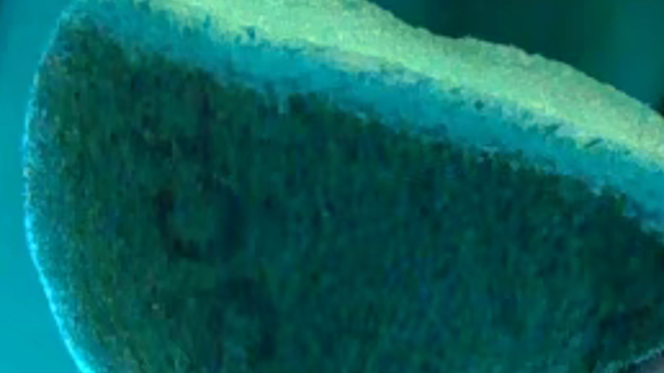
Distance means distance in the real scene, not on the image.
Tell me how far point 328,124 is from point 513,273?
2.1cm

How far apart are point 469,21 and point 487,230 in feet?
0.534

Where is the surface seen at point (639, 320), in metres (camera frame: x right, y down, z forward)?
(0.028, 0.012, 0.075)

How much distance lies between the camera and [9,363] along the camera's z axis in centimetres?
25.4

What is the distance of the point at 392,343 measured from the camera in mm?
74

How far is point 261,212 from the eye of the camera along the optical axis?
0.074 meters

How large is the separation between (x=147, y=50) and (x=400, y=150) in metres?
0.024

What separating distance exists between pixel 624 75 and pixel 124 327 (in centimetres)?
18.4

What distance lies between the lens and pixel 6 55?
231 mm

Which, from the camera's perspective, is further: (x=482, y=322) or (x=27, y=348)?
(x=27, y=348)

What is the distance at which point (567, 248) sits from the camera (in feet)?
0.241

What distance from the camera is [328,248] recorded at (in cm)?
7.3

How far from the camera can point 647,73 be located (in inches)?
9.00

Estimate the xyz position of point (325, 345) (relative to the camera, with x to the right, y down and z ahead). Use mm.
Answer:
(-1, 14, 75)

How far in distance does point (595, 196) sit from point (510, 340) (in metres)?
0.015

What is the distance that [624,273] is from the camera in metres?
0.074

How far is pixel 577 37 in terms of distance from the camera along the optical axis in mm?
227

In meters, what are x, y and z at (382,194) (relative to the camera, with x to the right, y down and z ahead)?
(0.004, 0.001, 0.073)

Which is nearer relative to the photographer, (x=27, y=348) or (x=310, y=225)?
(x=310, y=225)
